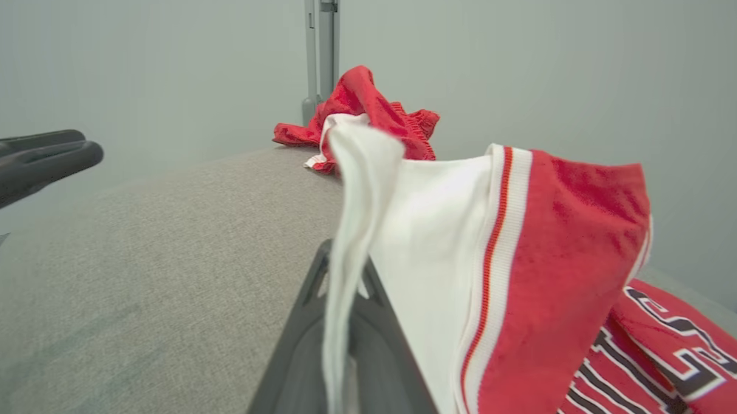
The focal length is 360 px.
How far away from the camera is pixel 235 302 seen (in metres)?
0.243

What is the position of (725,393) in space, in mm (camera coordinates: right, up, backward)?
(165, -86, -173)

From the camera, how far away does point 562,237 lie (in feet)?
0.485

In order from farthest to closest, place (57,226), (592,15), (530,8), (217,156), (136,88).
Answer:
(217,156) > (136,88) > (530,8) > (592,15) > (57,226)

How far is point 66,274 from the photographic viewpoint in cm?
26.7

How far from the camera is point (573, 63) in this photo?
0.573 meters

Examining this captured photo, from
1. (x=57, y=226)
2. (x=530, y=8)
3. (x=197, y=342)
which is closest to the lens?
(x=197, y=342)

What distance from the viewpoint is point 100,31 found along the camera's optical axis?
68.5 cm

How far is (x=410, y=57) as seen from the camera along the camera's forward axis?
0.815 metres

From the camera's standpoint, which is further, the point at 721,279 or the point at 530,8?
the point at 530,8

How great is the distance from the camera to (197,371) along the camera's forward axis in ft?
0.653

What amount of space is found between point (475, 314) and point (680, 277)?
0.561 metres

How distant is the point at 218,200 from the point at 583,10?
0.558 meters

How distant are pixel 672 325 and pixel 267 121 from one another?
963mm

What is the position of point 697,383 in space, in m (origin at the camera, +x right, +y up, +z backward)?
(0.155, -0.083, -0.178)

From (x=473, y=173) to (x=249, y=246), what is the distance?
0.678 ft

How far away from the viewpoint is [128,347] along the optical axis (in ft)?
0.697

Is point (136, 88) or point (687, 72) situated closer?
point (687, 72)

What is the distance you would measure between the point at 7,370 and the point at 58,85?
72.0 cm

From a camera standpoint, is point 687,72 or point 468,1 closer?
point 687,72

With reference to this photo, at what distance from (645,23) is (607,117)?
123 millimetres

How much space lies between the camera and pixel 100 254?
285 mm

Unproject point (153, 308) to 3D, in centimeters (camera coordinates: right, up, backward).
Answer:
(-15.1, -7.1, -23.8)
